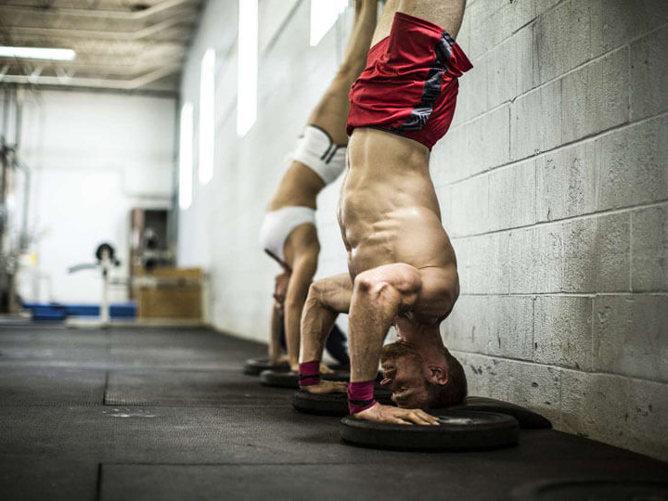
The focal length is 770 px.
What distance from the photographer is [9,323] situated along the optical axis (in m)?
11.9

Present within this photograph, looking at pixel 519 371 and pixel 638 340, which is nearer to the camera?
pixel 638 340

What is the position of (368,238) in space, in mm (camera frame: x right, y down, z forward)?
(126, -42, 2811)

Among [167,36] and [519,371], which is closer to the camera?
[519,371]

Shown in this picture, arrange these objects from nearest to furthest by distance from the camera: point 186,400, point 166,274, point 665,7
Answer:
point 665,7
point 186,400
point 166,274

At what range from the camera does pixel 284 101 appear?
761 cm

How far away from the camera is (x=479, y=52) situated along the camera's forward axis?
362cm

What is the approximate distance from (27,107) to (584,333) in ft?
60.9

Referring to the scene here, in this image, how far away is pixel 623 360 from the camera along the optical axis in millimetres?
2527

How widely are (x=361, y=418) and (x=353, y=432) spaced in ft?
0.24

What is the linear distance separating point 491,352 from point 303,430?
3.38ft

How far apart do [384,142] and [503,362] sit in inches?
45.4

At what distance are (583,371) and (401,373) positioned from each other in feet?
2.15

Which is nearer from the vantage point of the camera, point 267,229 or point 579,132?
point 579,132

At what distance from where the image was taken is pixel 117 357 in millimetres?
6329

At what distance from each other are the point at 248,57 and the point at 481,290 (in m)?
7.20

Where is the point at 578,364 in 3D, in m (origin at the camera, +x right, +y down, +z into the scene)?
(0.87, 0.41, 2.77)

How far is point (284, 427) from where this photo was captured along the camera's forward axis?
293cm

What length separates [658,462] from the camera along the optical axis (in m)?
2.29

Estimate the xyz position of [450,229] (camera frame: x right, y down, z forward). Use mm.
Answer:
(581, -104, 3863)

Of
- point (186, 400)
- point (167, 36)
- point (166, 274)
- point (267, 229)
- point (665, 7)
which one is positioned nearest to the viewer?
point (665, 7)

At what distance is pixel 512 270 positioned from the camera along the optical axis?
3.25 m

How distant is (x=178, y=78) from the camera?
19243 millimetres
